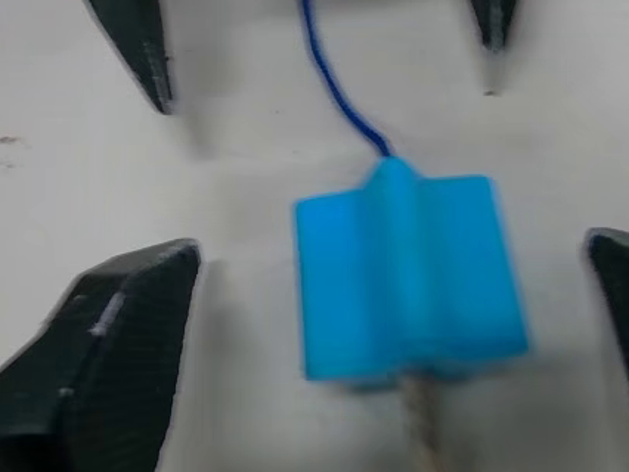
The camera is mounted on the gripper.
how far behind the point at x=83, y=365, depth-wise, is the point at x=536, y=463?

3 cm.

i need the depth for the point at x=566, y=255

10 cm.

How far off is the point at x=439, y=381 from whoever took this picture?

9 cm.

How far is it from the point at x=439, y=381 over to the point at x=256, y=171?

5 cm.

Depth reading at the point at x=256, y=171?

12 cm.

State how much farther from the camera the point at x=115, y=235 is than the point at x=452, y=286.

3 cm.

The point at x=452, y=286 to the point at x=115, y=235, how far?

7 cm.

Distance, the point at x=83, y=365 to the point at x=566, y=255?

8 cm.

